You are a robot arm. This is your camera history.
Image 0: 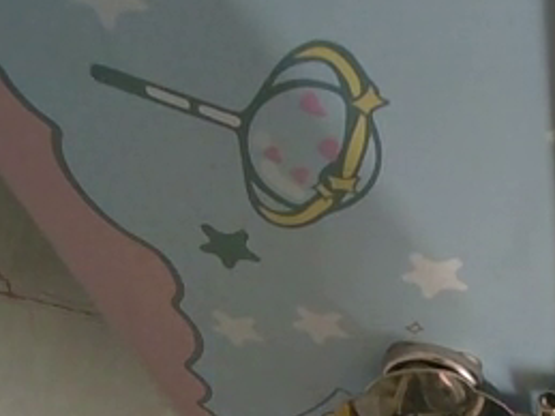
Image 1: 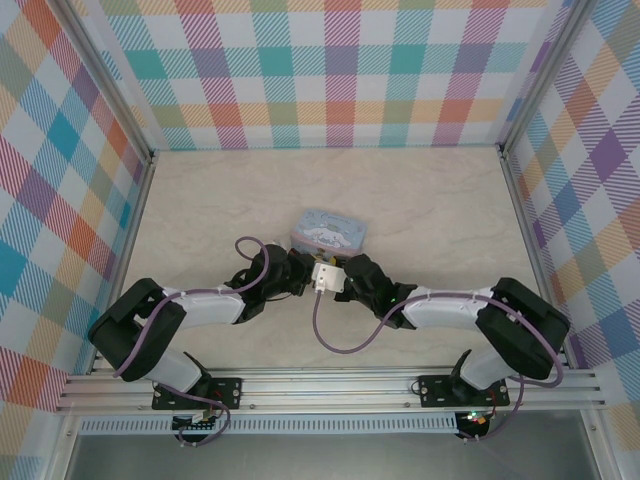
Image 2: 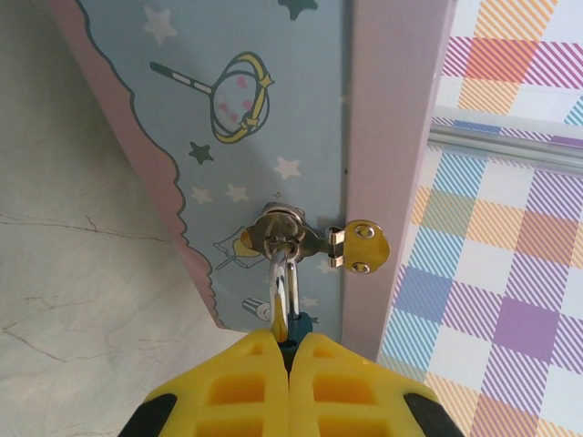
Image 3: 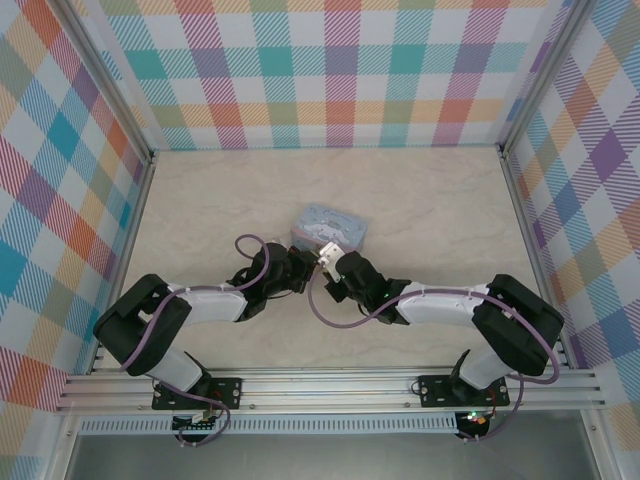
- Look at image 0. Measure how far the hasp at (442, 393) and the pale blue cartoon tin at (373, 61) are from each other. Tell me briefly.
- Best guess: 4 cm.
